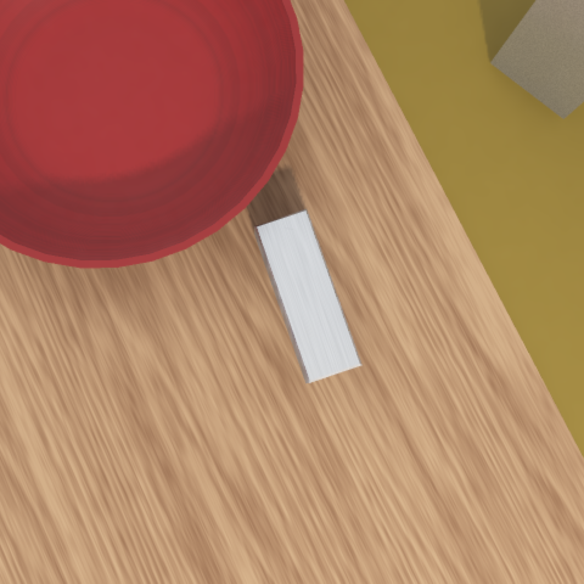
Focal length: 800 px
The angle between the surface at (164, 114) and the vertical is 90°.
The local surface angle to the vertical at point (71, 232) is 47°.
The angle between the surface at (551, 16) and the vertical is 0°.
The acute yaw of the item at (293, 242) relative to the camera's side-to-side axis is 71°.
